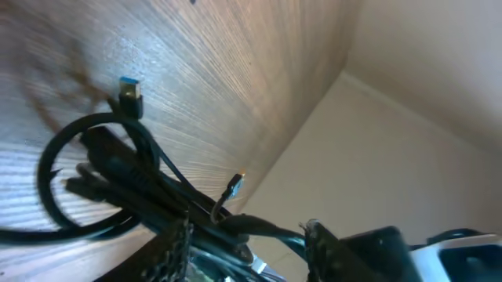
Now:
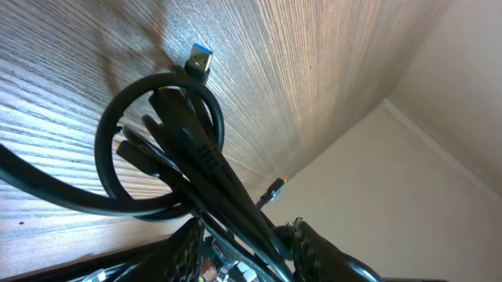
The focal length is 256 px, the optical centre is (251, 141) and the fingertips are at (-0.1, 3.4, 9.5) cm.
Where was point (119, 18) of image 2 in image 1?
[40, 71]
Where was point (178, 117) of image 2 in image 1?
[108, 150]
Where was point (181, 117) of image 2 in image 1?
[110, 149]
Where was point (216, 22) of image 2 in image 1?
[137, 49]
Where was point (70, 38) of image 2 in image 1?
out of view
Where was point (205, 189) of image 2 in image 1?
[142, 203]
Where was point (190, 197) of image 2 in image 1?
[135, 211]
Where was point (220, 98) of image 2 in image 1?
[166, 113]
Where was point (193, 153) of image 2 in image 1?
[126, 176]
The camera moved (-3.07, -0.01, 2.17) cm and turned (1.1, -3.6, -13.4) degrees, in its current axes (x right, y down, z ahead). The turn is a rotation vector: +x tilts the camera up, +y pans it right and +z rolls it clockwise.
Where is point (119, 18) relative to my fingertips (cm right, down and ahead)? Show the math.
In image 1: (40, 71)
Lens distortion: small
With the camera's turn undone = (40, 71) rotated by (-1.1, 3.6, 13.4) degrees = (87, 37)
Disparity in x = 87 - 119 = -32 px
Pixels from centre = 87 - 251 = -164 px
Depth = (focal length · move right - pixels from centre · move ahead) / disparity = (256 · (-3.07) - (-164) · 2.17) / (-32) = (-785.92 - (-355.88)) / (-32) = -430.04 / (-32) = 13.4 cm
Right of the camera ≈ -7.0 cm
Down from the camera ≈ -6.6 cm
Offset = (right, down, depth) - fingertips = (-7.0, -6.6, 13.4) - (-0.1, 3.4, 9.5) = (-6.9, -10.0, 3.9) cm
If I closed now, would that point be between the fingertips? no
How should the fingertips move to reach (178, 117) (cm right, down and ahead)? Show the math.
In image 1: (108, 150)
Lens distortion: small
With the camera's turn undone = (108, 150) rotated by (-1.1, 3.6, 13.4) degrees = (130, 124)
Disparity in x = 130 - 178 = -48 px
Pixels from centre = 130 - 251 = -121 px
Depth = (focal length · move right - pixels from centre · move ahead) / disparity = (256 · (-3.07) - (-121) · 2.17) / (-48) = (-785.92 - (-262.57)) / (-48) = -523.35 / (-48) = 10.9 cm
Right of the camera = (x - centre x) · depth / focal length = (178 - 251) · 10.9 / 256 = -3.1 cm
Down from the camera = (y - centre y) · depth / focal length = (117 - 141) · 10.9 / 256 = -1.0 cm
Offset = (right, down, depth) - fingertips = (-3.1, -1.0, 10.9) - (-0.1, 3.4, 9.5) = (-3.0, -4.4, 1.4) cm
If I closed now, would that point be between the fingertips? no
